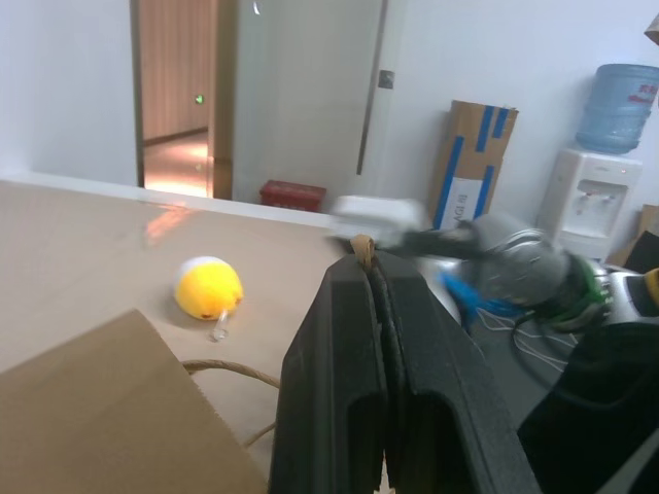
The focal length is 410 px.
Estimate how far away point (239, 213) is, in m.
0.791
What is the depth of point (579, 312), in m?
0.295
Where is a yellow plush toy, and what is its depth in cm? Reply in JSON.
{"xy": [208, 289], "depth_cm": 40.9}
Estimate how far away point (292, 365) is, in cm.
6.4
